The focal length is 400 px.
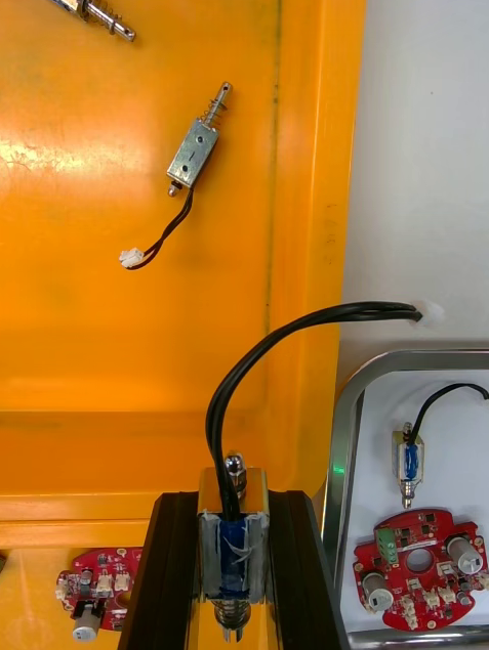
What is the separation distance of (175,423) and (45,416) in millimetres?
78

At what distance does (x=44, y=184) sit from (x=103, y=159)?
1.31 inches

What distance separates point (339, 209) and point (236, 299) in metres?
0.090

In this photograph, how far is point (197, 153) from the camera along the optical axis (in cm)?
18.7

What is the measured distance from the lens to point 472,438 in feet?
0.870

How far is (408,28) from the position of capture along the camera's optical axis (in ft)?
0.642

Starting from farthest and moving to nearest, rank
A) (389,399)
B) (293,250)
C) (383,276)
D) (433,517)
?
1. (433,517)
2. (389,399)
3. (383,276)
4. (293,250)

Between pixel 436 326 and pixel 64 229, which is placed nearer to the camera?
pixel 64 229

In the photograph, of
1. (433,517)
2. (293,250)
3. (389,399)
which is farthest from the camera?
(433,517)

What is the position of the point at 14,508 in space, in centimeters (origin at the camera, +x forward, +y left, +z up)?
(18.1, 10.4, -8.3)

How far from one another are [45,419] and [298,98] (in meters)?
0.216

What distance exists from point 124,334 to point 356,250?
5.48 inches

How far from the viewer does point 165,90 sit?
194 mm

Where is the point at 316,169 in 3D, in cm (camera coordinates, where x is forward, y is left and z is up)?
(14.7, -2.6, 5.8)

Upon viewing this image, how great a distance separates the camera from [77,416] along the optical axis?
0.779ft

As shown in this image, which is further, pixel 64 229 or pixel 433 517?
pixel 433 517

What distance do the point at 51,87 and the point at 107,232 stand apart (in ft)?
0.241

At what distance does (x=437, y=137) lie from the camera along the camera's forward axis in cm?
21.2

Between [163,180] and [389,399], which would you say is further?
[389,399]

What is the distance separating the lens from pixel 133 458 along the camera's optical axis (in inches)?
8.06

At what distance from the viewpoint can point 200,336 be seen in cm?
23.2

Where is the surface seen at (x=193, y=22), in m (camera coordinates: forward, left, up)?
(0.186, 0.024, 0.145)

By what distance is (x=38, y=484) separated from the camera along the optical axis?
0.605ft
